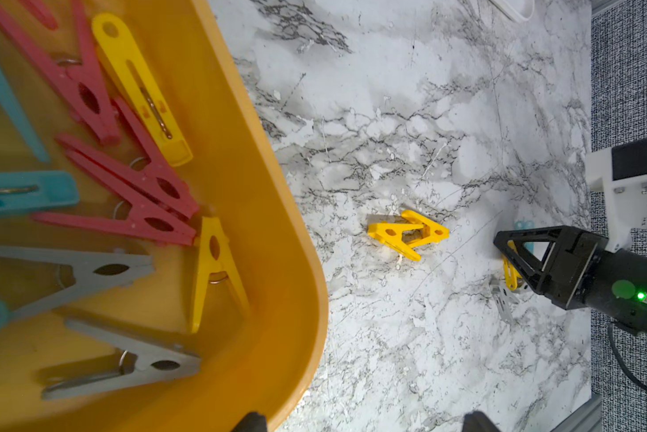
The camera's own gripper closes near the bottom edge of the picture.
Tell me whether the yellow-orange storage box at (280, 226) is above or below the gripper axis in the wrist view, and how far. -> 41 mm up
Does the yellow-orange storage box at (280, 226) sit on the left-hand side of the gripper in this picture? -> yes
Horizontally speaking, is the yellow clothespin at (418, 238) right of the tool tip? -> yes
Looking down the gripper's axis, how far ahead of the tips is the yellow clothespin at (418, 238)? -> approximately 173 mm
gripper pushed 370 mm where it points... still short of the grey clothespin at (502, 301)? -> no
left or right of the gripper, the grey clothespin at (502, 301)? -> right
If the gripper moves 80 mm in the direction it points, is it still short of the yellow-orange storage box at (280, 226), or not? -> no
